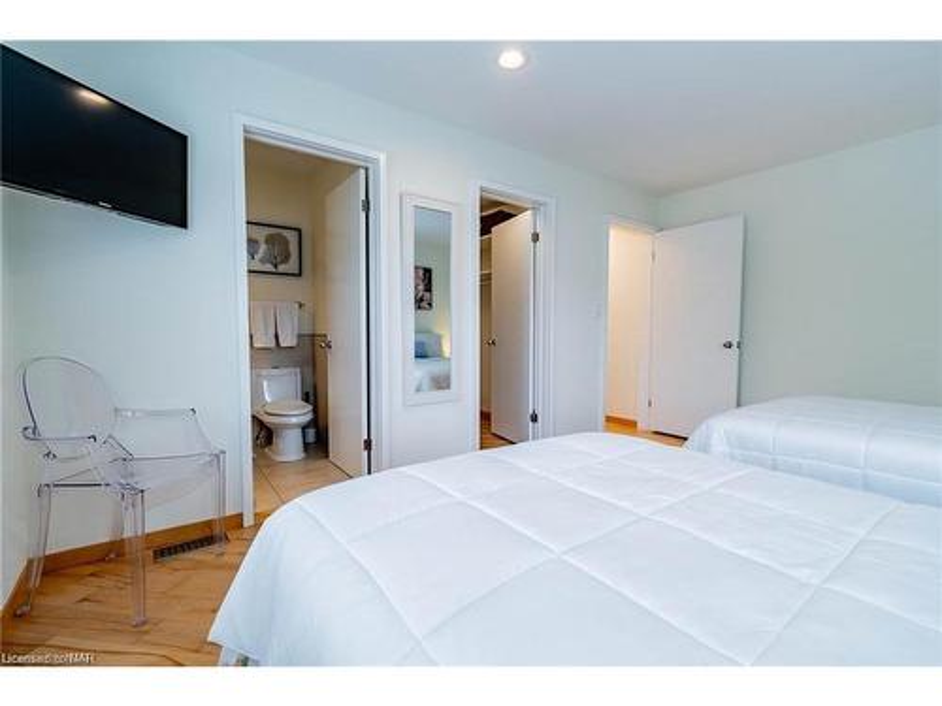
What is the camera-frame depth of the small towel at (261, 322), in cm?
346.7
